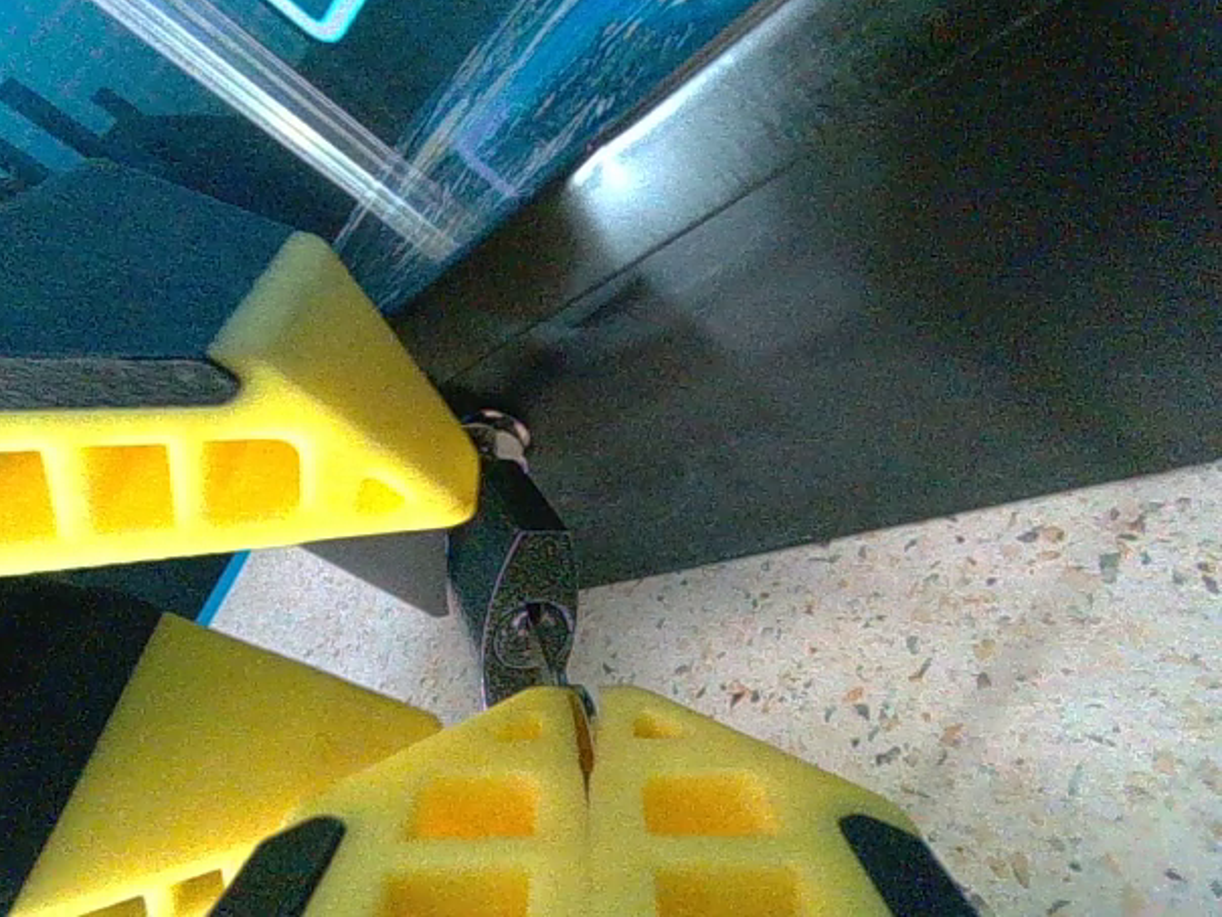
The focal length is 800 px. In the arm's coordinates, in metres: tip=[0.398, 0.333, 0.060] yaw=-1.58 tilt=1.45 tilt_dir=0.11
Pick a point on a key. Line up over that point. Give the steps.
Key: at (585, 705)
Going straight down, the gripper lands at: (589, 733)
Offset right in the image ≈ 0.006 m
Offset up in the image ≈ -0.002 m
Image right, in the arm's axes = (cos(yaw), sin(yaw)) = (cos(-1.58), sin(-1.58)) = (-0.009, -1.000)
Image up, in the arm's axes = (-sin(yaw), cos(yaw)) = (1.000, -0.009)
Move = offset right × image right + offset up × image up = 0.006 × (-0.009, -1.000) + (-0.002) × (1.000, -0.009) = (-0.002, -0.006) m
Goal = tip + move = (0.398, 0.333) + (-0.002, -0.006) = (0.396, 0.327) m
Distance to move = √((-0.002)² + (-0.006)²) = 0.006 m
Already lined up (within 0.02 m)? 0.006 < 0.02, so yes
